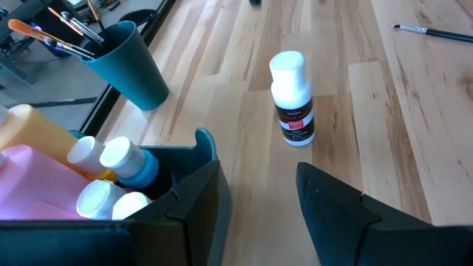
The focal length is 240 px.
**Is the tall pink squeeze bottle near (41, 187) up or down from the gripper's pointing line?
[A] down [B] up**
A

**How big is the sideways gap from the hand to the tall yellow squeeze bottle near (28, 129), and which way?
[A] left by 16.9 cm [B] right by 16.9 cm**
A

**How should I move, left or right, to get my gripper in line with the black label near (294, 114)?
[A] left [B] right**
B

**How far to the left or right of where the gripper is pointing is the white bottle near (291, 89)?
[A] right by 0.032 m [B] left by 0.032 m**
A

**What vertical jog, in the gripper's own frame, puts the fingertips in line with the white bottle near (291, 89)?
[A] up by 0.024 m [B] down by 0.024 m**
A

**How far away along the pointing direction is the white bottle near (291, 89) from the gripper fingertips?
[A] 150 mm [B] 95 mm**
B

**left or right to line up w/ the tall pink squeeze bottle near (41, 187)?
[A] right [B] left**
B

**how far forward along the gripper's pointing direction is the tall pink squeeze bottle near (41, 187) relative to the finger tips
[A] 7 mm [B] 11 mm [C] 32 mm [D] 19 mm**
C

